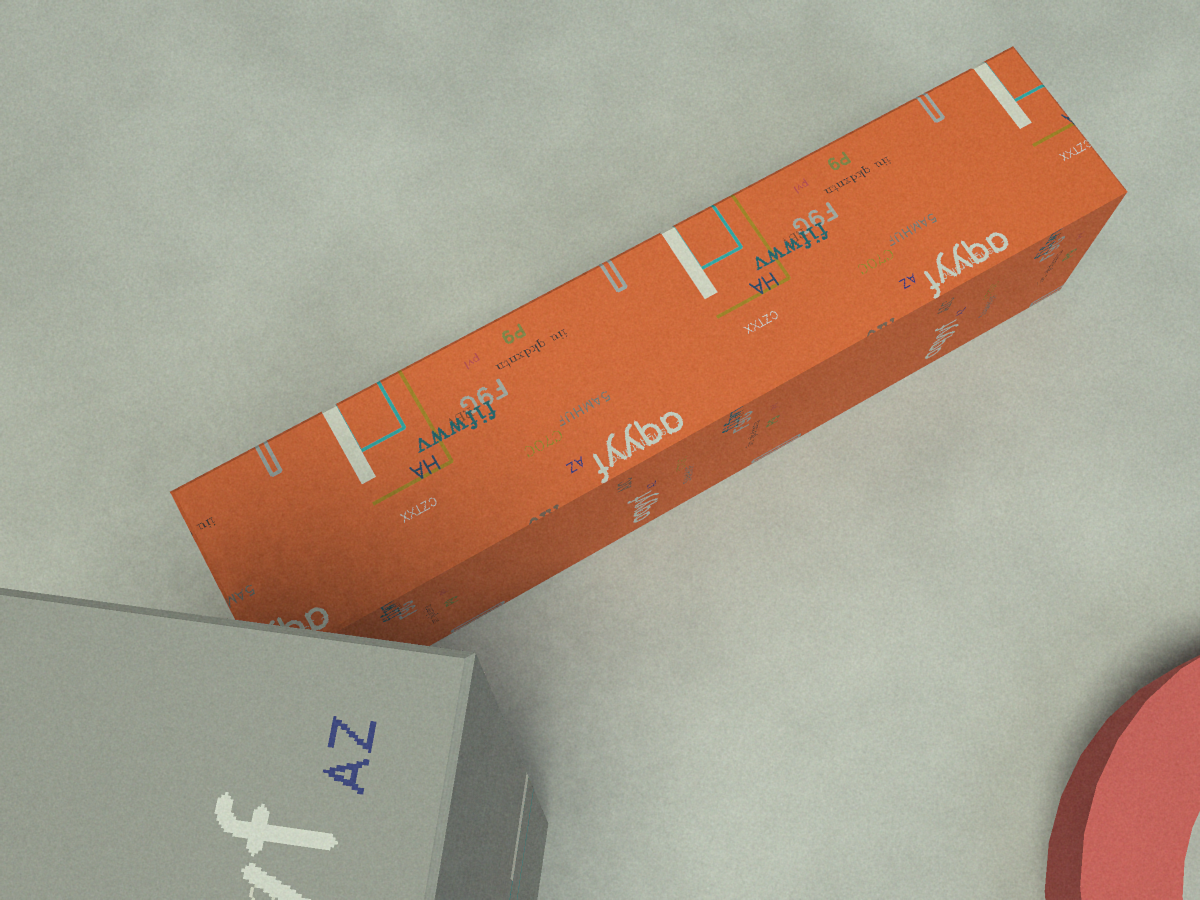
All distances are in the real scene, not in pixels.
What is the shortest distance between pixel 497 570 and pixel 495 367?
4.1 cm

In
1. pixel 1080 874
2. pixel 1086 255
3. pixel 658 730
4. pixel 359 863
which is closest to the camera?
pixel 359 863

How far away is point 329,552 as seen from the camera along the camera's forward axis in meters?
0.28

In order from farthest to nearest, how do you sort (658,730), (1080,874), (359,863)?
1. (658,730)
2. (1080,874)
3. (359,863)

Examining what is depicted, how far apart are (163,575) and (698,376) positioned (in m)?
0.13

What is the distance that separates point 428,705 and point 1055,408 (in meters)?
0.24

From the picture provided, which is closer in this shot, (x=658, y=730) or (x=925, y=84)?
(x=658, y=730)

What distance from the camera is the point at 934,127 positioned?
30.7 centimetres

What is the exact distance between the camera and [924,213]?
300mm

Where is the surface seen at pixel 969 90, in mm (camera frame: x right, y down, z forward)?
(78, -75, 309)

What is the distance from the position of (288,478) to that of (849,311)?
11.5cm

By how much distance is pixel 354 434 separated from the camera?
285 mm

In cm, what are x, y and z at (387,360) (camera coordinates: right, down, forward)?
(-4.9, -2.1, 34.3)

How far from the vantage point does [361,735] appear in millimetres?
130

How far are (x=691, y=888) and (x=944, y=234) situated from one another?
0.14 meters

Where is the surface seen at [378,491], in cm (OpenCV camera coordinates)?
(-4.2, 0.8, 28.1)

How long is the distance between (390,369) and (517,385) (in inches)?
2.49

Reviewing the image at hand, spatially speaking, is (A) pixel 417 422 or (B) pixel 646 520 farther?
(B) pixel 646 520

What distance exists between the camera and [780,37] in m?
0.37

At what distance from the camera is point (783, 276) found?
296 millimetres

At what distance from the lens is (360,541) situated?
0.28m

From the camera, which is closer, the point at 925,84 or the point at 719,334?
the point at 719,334

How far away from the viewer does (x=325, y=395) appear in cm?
34.0
